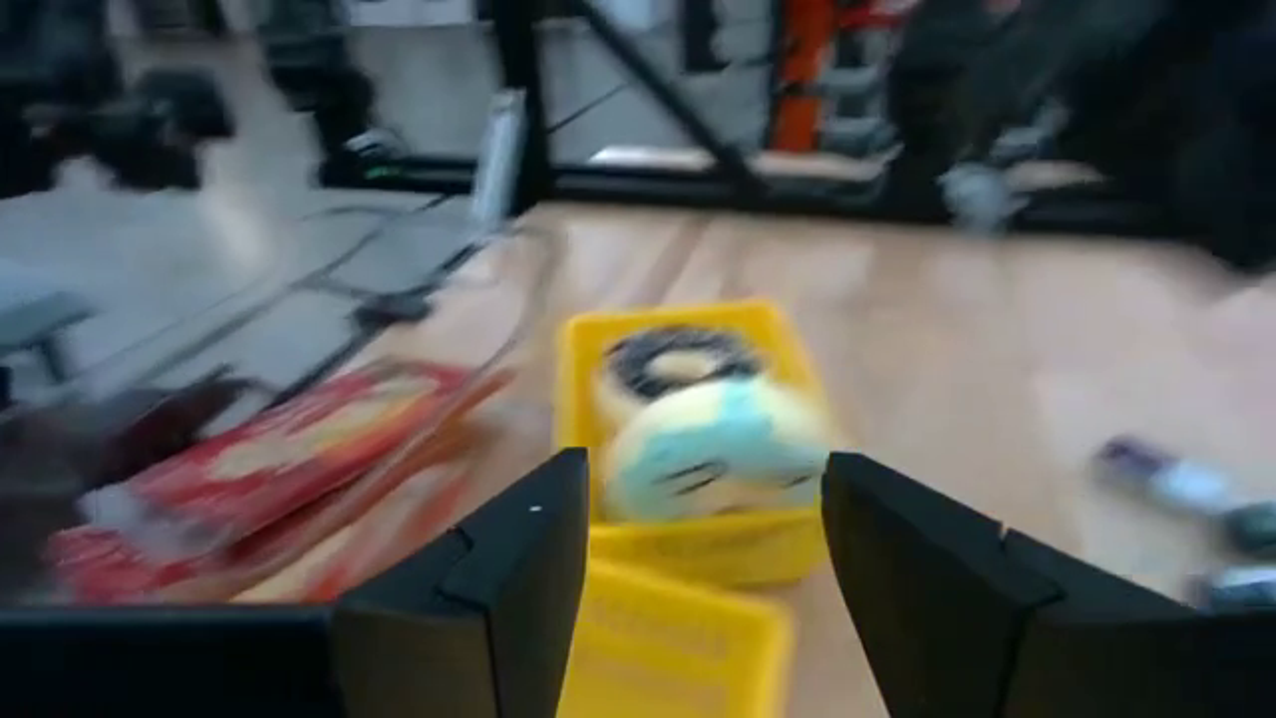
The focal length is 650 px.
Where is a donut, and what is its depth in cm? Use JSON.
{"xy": [670, 358], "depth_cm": 29.6}
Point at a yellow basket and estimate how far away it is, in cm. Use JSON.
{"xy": [680, 647], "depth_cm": 20.8}
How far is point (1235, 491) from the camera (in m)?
0.286
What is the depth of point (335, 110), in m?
0.669
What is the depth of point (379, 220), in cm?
63.4
